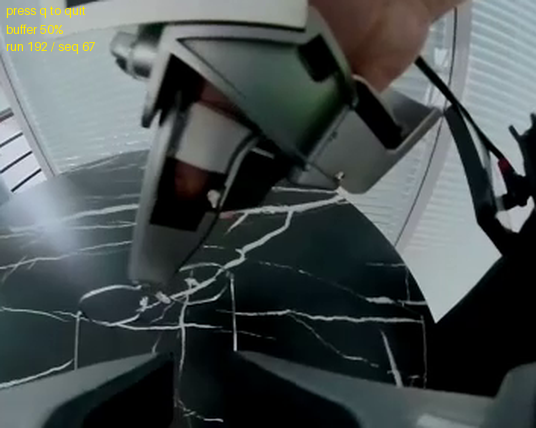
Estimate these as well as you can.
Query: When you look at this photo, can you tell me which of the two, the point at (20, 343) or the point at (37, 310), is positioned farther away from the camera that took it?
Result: the point at (37, 310)
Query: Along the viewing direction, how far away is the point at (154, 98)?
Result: Roughly 2.5 inches from the viewpoint.
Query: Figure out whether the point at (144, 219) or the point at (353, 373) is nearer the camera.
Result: It looks like the point at (144, 219) is nearer.
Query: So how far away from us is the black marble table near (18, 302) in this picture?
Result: Around 5.7 inches.
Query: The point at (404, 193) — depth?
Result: About 21.7 inches.
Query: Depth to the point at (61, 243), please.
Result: Its depth is about 8.9 inches.
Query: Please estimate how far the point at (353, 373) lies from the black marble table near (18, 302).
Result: I'd say 13.4 inches.
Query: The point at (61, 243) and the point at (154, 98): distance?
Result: 11.8 inches or so.
